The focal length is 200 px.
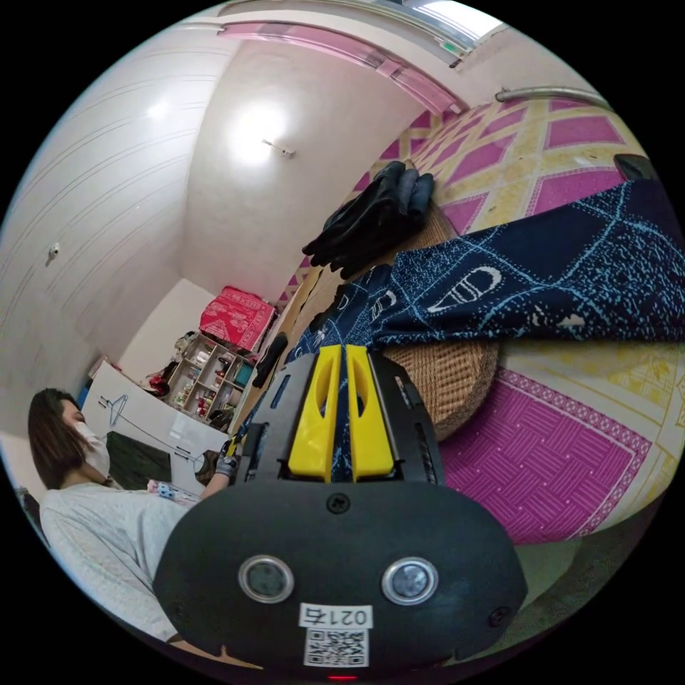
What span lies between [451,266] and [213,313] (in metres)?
3.62

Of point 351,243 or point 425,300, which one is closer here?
point 425,300

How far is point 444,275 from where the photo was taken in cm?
23.9

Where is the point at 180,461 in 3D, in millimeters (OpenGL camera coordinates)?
(-2083, -1430, -1813)

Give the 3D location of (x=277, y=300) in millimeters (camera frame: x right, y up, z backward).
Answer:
(-1184, 852, -3395)

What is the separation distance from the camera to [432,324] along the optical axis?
8.03 inches

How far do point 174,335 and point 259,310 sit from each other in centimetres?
166.0

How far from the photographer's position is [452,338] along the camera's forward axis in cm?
18.1

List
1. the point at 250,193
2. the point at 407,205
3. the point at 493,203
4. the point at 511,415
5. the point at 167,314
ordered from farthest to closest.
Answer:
the point at 167,314 → the point at 250,193 → the point at 407,205 → the point at 493,203 → the point at 511,415

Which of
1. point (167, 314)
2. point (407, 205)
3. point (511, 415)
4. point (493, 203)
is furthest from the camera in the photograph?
point (167, 314)

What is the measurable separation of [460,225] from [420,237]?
0.306ft

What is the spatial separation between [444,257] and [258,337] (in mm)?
3275

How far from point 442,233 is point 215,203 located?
3.06 m

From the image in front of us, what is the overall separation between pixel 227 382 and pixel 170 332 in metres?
1.47

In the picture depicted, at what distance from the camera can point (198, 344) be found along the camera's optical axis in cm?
292.9

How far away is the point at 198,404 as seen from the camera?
2.67 meters

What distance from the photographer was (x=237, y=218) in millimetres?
2161

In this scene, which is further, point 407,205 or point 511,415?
point 407,205

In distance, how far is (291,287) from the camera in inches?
119.91

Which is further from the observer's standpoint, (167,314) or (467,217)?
(167,314)

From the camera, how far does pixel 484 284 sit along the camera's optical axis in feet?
0.57

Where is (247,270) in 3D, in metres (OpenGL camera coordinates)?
(-1.566, 1.259, -2.936)

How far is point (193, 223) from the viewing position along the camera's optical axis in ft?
7.27
